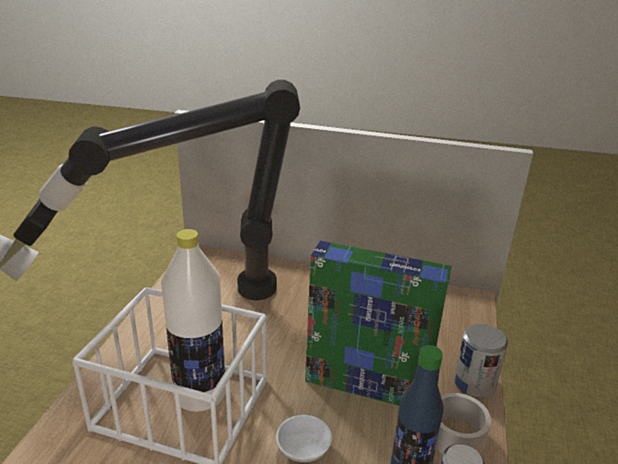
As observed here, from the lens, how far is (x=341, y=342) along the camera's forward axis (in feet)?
3.073

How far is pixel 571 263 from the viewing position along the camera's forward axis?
2.614 meters

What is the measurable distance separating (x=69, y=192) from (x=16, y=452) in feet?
1.431

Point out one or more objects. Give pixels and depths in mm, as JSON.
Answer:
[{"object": "bottle", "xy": [419, 412], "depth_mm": 756}, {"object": "bowl", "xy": [303, 438], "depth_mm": 892}, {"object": "cup", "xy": [15, 262], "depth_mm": 1135}]

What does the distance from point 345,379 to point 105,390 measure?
15.51 inches

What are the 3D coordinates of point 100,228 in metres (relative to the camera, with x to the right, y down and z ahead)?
(-1.004, -0.015, 2.748)

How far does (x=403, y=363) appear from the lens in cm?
91.7

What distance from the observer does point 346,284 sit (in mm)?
880

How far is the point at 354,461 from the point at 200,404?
10.47 inches

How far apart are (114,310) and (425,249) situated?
1.401 m

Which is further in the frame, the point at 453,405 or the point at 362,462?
the point at 453,405

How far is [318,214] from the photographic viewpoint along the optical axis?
1.286 metres

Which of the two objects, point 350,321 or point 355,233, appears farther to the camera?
point 355,233

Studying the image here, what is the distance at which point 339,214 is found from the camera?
1.273 m

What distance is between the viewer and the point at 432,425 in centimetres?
76.4

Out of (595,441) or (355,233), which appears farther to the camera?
(595,441)

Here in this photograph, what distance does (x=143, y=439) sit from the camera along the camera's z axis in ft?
2.860

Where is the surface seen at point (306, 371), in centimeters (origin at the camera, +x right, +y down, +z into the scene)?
(-0.4, 24.4, 99.2)
